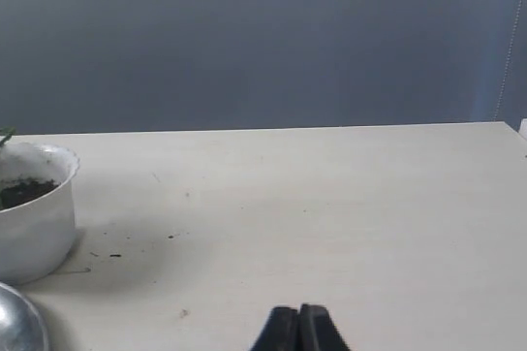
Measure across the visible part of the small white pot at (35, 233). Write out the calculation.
Actual span ≈ 12.2 cm
Edges: (32, 279), (38, 145)
Span in pixels = sqrt((38 - 32)^2 + (279 - 145)^2) = 134 px
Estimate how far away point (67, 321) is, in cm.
36.7
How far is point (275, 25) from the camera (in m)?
0.768
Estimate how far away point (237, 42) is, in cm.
77.8
